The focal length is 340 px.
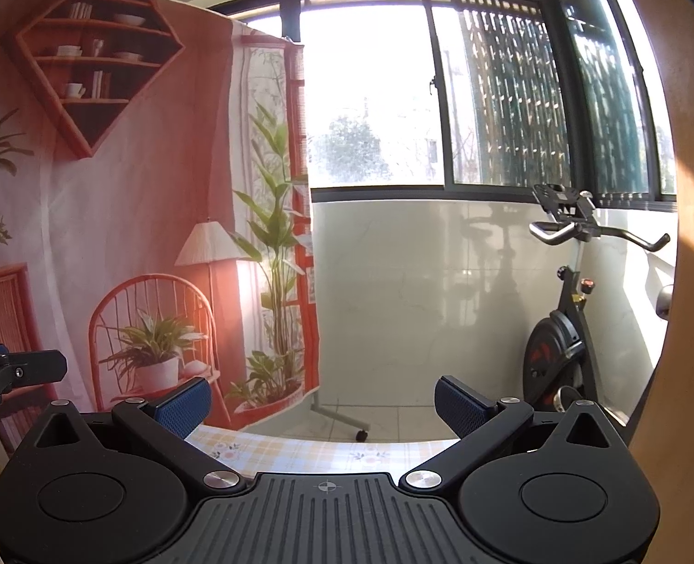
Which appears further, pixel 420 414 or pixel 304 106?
pixel 420 414

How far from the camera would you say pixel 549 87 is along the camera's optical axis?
141.2 cm

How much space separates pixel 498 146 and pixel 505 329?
0.91 m

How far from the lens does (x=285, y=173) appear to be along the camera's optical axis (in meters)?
1.21

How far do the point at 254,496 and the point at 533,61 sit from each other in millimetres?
2107

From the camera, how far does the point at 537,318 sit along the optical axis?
4.800 feet

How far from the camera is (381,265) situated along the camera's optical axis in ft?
4.93

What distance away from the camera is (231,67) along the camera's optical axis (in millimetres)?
950

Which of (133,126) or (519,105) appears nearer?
(133,126)

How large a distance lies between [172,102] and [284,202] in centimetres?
55.0

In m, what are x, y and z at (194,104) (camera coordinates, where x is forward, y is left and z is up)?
(0.864, 0.449, 0.544)

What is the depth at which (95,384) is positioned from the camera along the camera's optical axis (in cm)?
68.8

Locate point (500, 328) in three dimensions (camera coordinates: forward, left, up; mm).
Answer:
(1497, -728, -210)

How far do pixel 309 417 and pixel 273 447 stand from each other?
872mm

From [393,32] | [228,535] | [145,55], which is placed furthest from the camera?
[393,32]

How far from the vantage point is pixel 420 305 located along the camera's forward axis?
1517mm

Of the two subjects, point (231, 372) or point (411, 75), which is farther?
point (411, 75)

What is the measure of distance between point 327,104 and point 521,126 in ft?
3.29

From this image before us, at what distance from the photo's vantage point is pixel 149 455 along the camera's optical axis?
2.38 inches

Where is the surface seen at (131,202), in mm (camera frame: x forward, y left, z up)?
(755, 558, 215)

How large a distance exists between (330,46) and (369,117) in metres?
0.46

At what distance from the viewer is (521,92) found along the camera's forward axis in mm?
1453

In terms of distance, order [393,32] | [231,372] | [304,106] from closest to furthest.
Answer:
[231,372] → [304,106] → [393,32]
